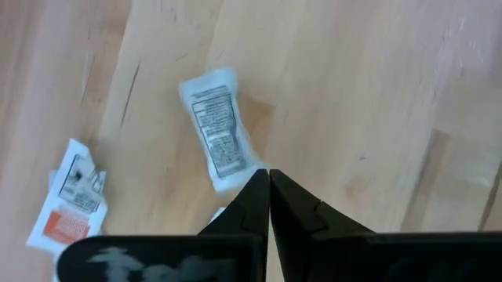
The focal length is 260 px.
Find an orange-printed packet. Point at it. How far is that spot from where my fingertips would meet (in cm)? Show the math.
Where the fingertips would meet: pixel (274, 184), depth: about 10.9 cm
Orange-printed packet: pixel (72, 215), depth: about 13.4 cm
Ahead = object depth - fingertip depth = 13.4 - 10.9 = 2.5 cm
Right of the fingertips: about -10.4 cm
Down from the fingertips: about 2.1 cm
Total distance = sqrt(ahead^2 + right^2 + down^2) = sqrt(2.5^2 + (-10.4)^2 + 2.1^2) = 10.9 cm
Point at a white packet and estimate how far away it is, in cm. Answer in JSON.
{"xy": [208, 92], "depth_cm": 13.6}
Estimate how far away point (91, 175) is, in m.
0.133
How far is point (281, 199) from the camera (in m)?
0.081
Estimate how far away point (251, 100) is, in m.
0.138
